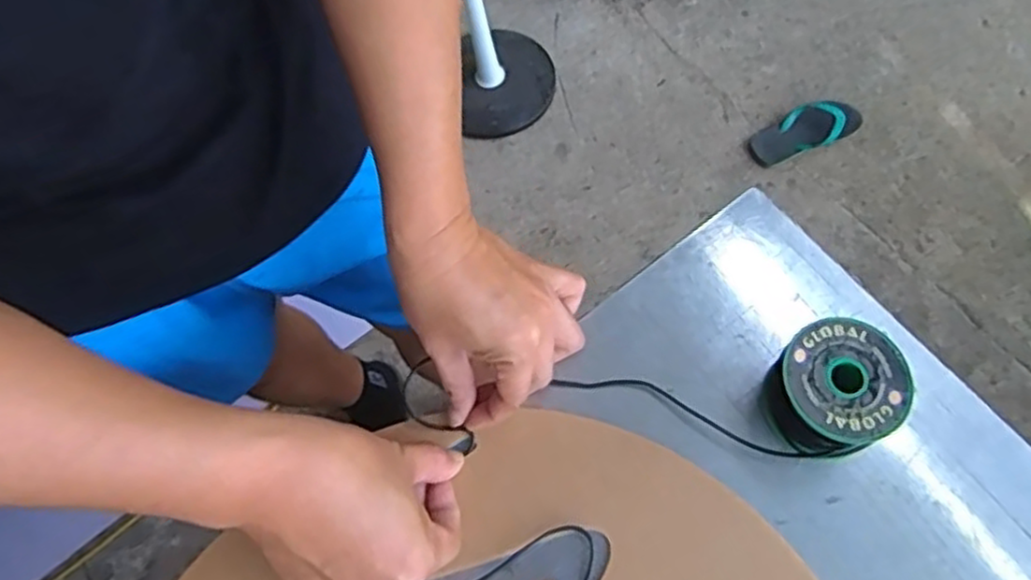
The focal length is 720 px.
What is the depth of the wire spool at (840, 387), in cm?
43.4
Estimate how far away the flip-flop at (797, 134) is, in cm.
142.9
